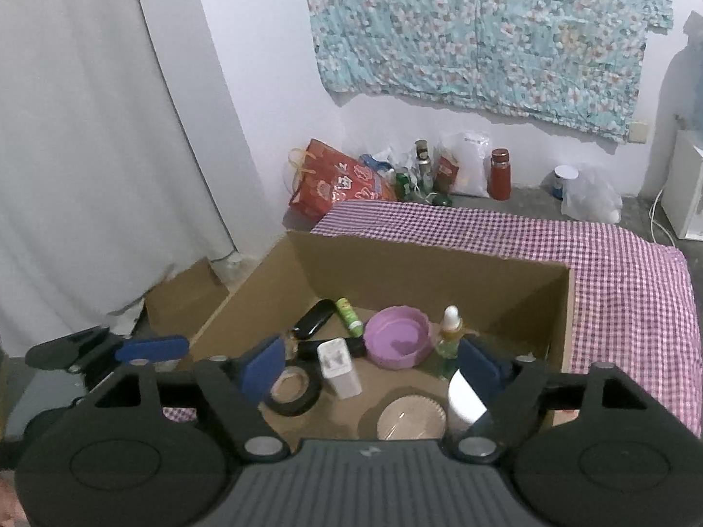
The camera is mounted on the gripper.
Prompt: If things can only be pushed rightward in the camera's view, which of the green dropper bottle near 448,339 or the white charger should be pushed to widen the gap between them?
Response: the green dropper bottle

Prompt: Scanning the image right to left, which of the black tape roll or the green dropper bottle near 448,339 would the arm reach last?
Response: the black tape roll

